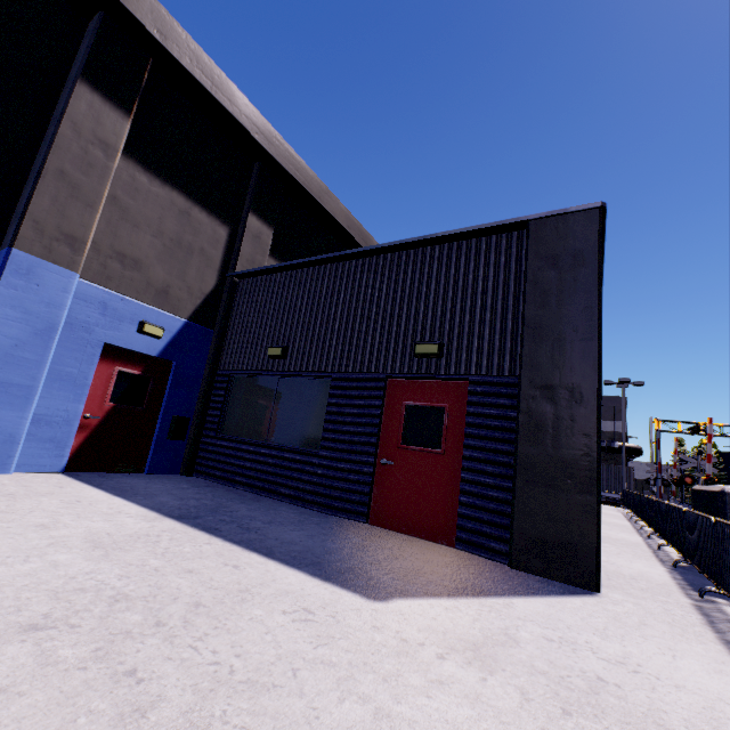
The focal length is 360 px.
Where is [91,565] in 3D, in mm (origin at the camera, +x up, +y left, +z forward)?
(-1639, 2237, 2988)

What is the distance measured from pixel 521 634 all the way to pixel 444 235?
561 centimetres

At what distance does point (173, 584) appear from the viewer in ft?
9.37

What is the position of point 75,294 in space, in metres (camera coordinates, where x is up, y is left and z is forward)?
(1.30, 5.35, 6.76)

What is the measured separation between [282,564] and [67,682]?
2.10 m

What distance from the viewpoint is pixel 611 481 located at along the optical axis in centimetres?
3094

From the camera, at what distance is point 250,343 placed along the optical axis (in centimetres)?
869

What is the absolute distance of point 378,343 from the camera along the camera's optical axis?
680 cm

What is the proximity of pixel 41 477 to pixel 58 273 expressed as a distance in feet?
11.4

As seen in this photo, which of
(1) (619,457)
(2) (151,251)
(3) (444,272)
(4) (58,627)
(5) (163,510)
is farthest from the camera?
(1) (619,457)

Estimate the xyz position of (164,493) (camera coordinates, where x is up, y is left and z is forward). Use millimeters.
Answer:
(-2177, 3396, 6191)

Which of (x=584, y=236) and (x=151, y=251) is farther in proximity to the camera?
(x=151, y=251)

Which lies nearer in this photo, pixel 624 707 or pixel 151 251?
pixel 624 707

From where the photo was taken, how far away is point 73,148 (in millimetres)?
6535

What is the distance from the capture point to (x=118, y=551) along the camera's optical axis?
132 inches

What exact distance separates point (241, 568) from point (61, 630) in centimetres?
148

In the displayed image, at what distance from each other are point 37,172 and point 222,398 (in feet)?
17.1

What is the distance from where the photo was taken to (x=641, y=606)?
13.1ft

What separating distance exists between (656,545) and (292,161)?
13.5 metres

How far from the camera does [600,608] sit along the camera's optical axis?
3.73 m

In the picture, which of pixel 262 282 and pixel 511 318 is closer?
pixel 511 318

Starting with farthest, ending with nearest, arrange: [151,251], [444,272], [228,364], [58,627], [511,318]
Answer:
[228,364] → [151,251] → [444,272] → [511,318] → [58,627]

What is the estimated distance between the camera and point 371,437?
6367 millimetres
